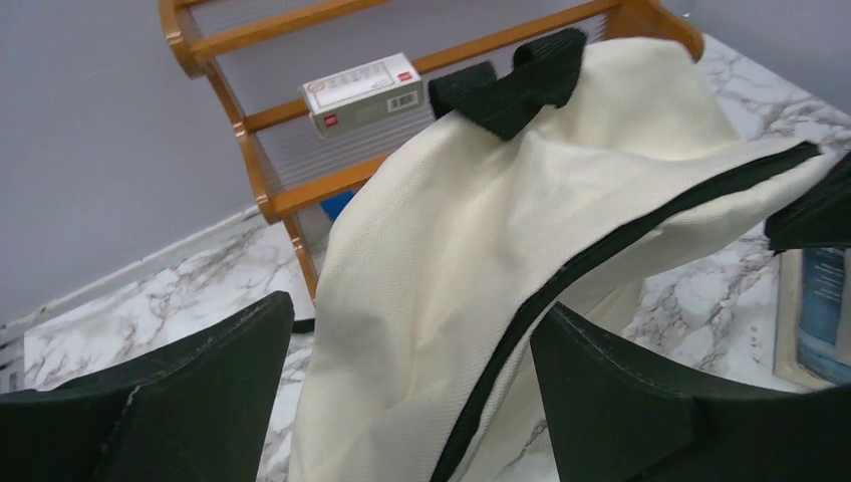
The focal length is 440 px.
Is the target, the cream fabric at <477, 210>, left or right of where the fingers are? right
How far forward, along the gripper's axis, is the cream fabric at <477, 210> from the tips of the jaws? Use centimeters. 4.3
